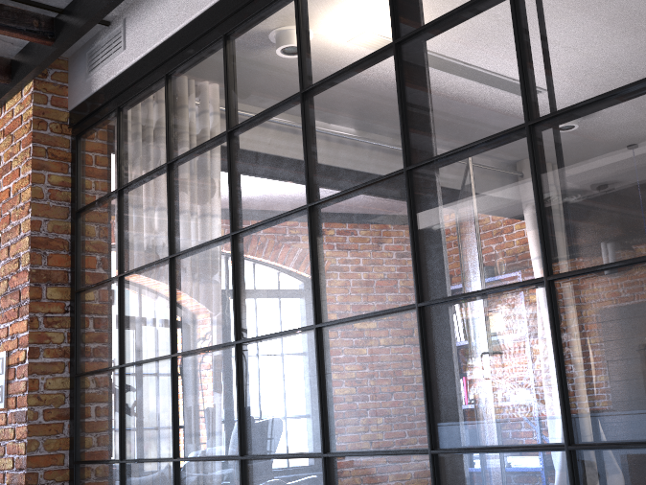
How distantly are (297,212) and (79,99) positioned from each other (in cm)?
181

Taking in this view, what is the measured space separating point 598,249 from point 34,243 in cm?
280

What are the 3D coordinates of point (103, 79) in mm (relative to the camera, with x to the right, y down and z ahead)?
(-982, -735, 3840)

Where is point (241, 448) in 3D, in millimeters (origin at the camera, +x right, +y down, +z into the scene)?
(-267, 672, 2815)

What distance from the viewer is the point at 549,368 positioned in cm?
192

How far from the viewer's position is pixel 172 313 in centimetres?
324

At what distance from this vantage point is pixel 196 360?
10.1 ft

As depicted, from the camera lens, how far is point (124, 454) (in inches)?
136

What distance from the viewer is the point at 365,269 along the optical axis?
2.43 metres

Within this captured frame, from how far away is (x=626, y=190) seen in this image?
1.80 m

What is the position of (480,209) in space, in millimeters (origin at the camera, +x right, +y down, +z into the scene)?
(395, -83, 2116)

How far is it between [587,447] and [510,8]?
1.07 metres

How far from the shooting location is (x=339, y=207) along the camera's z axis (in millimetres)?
2542

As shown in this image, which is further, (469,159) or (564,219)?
(469,159)

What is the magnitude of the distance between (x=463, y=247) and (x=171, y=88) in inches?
67.4

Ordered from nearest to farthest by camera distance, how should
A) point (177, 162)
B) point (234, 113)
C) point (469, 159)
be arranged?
point (469, 159) < point (234, 113) < point (177, 162)

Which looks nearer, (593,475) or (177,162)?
(593,475)

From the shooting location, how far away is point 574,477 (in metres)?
1.84

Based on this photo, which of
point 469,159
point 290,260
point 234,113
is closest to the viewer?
point 469,159

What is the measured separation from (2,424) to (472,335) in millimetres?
2651

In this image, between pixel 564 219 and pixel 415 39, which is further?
pixel 415 39

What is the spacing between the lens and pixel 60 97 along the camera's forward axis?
4.12 meters

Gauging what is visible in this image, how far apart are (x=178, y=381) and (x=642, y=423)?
6.14ft
